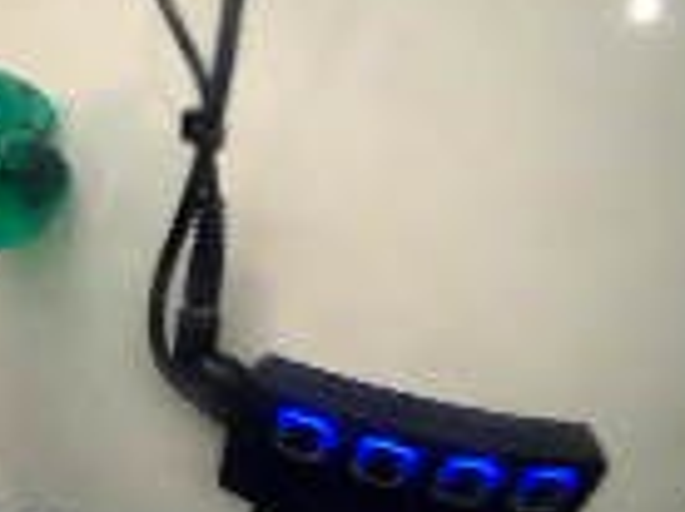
The estimated depth of pixel 156,236 from the camera is 11.6 centimetres.
The z-distance from the camera to pixel 275,126 is 10.1 centimetres.
The distance between the lens and pixel 260,86 is 10.0 centimetres.
By my estimate, pixel 424,400 is 10.4 centimetres from the camera.
Weighing pixel 191,479 against pixel 479,126 for camera distance, the nearer is pixel 479,126.
